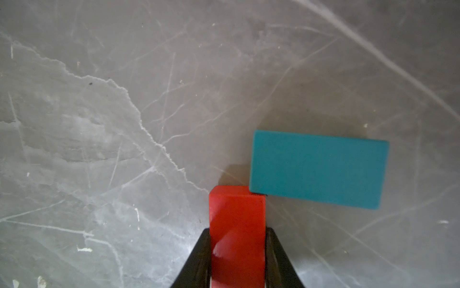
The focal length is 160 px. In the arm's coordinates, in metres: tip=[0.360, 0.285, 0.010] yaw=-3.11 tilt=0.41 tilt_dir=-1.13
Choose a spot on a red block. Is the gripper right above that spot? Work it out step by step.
Red block: at (237, 211)
Spot straight below the gripper: (235, 237)
Error right in the picture ~ 0.003 m
Error up in the picture ~ 0.022 m
Picture right, in the arm's axes = (cos(yaw), sin(yaw)) = (cos(-3.11), sin(-3.11)) = (-1.000, -0.032)
Picture up, in the arm's axes = (-sin(yaw), cos(yaw)) = (0.032, -1.000)
Move = error right * picture right + error up * picture up = 0.003 * (-1.000, -0.032) + 0.022 * (0.032, -1.000) = (-0.002, -0.022) m
Target = tip + move = (0.360, 0.285) + (-0.002, -0.022) = (0.358, 0.263) m
Length of the move = sqrt((-0.002)**2 + (-0.022)**2) = 0.022 m
Lined up (within 0.02 m)? 0.022 >= 0.02, so no
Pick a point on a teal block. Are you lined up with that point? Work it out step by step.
Teal block: at (319, 169)
Spot straight below the gripper: (235, 237)
Error right in the picture ~ 0.039 m
Error up in the picture ~ 0.042 m
Picture right, in the arm's axes = (cos(yaw), sin(yaw)) = (cos(-3.11), sin(-3.11)) = (-1.000, -0.032)
Picture up, in the arm's axes = (-sin(yaw), cos(yaw)) = (0.032, -1.000)
Move = error right * picture right + error up * picture up = 0.039 * (-1.000, -0.032) + 0.042 * (0.032, -1.000) = (-0.038, -0.043) m
Target = tip + move = (0.360, 0.285) + (-0.038, -0.043) = (0.322, 0.242) m
Length of the move = sqrt((-0.038)**2 + (-0.043)**2) = 0.057 m
Lined up (within 0.02 m)? 0.057 >= 0.02, so no
